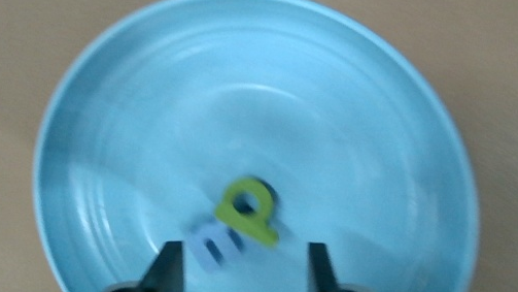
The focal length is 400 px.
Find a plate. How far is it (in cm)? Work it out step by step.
Pixel: (349, 123)
Edge pixels: (43, 244), (447, 112)
Size in pixels = √((447 − 43)² + (244 − 112)²) = 425 px
Actual size ≈ 19.6 cm
Distance = focal length × actual size / size in pixels = 400 × 19.6 / 425 = 18.4 cm
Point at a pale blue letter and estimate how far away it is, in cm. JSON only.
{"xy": [211, 247], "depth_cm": 20.4}
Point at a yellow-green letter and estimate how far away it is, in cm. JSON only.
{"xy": [248, 211], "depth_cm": 19.5}
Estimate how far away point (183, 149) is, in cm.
19.5
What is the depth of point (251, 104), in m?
0.183
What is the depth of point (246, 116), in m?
0.185
